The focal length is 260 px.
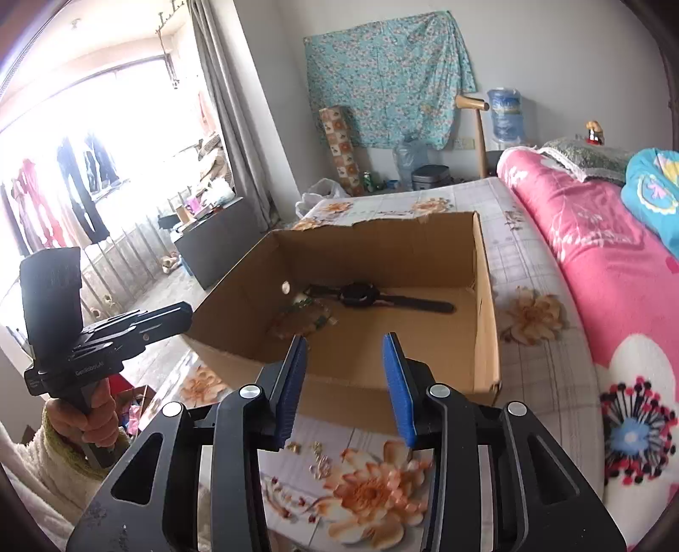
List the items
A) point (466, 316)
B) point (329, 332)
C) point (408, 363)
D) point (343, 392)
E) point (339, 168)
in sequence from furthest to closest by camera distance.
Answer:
point (339, 168) > point (329, 332) > point (466, 316) > point (343, 392) > point (408, 363)

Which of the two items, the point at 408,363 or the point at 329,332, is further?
the point at 329,332

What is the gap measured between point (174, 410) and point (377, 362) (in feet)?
0.81

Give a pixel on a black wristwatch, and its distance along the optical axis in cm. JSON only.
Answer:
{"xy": [360, 294], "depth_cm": 36.7}

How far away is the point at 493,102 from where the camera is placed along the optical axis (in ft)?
4.17

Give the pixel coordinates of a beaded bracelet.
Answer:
(301, 320)

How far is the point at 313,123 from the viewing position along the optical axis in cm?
194.9

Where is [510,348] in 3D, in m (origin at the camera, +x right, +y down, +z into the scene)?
(0.175, 0.074, 0.234)

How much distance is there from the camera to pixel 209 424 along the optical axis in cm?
6.3

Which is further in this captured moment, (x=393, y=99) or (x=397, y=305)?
(x=393, y=99)

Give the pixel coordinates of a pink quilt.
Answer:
(602,263)

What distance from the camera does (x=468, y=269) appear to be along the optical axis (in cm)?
31.5

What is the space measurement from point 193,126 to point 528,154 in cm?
286.2

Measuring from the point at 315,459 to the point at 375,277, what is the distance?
10.09 inches

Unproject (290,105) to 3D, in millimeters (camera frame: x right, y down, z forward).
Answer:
(-440, -1356, 1664)

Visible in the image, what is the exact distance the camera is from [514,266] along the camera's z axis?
0.32 meters

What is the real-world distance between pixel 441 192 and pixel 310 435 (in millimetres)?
637

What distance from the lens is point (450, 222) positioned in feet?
0.94

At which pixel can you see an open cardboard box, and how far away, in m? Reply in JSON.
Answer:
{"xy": [373, 254], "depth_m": 0.354}

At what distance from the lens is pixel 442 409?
0.223ft

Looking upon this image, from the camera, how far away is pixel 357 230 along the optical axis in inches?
13.37
